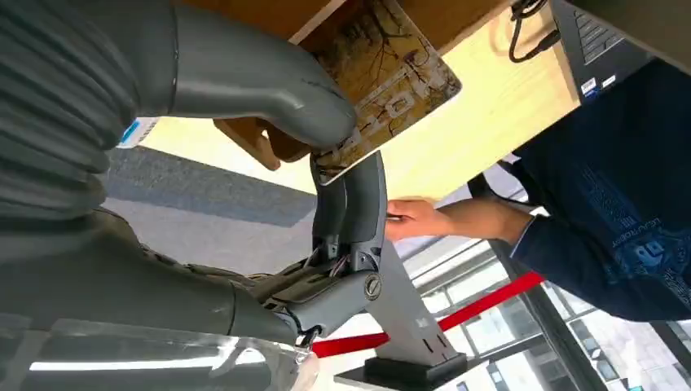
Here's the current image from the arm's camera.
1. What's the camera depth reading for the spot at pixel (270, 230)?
Maybe 85 inches.
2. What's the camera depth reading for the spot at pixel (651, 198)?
Maybe 20 inches.
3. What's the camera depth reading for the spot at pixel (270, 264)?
Maybe 102 inches.
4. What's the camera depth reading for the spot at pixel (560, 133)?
Maybe 24 inches.
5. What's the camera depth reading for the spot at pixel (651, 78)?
Maybe 20 inches.
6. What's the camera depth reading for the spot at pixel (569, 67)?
Maybe 15 inches.
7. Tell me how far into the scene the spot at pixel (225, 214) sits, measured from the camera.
73 inches.
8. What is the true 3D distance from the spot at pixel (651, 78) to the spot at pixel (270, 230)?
Around 75 inches.
